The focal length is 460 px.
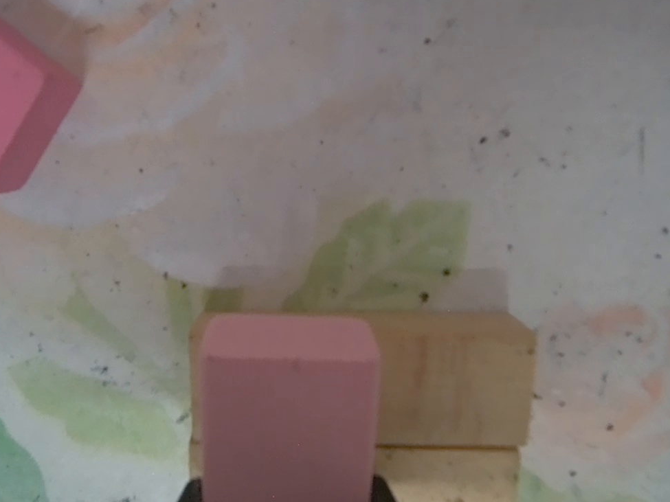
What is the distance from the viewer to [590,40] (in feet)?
0.347

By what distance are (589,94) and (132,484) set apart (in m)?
0.143

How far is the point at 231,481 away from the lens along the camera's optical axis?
0.258 ft

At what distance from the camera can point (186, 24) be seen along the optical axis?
0.323ft

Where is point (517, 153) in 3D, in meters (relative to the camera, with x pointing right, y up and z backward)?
(0.040, 0.021, -0.110)

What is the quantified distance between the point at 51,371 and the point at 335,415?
81mm

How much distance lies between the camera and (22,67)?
0.084 metres

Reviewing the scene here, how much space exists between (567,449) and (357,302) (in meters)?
0.065

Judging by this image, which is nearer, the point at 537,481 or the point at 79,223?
the point at 79,223

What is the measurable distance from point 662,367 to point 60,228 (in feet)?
0.492

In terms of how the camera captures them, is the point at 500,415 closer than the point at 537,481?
Yes

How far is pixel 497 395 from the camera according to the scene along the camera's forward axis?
0.345 feet

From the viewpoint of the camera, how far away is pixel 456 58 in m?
0.104

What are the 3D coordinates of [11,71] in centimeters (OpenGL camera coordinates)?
(-6.4, 3.3, -8.4)

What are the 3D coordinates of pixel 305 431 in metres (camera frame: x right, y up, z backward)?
(-0.005, -0.028, -0.077)

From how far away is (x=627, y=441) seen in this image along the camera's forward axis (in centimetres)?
12.7

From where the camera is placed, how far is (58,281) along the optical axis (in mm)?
108

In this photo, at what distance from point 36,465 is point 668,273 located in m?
0.165

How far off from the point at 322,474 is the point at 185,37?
88 mm

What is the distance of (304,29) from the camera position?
0.101m
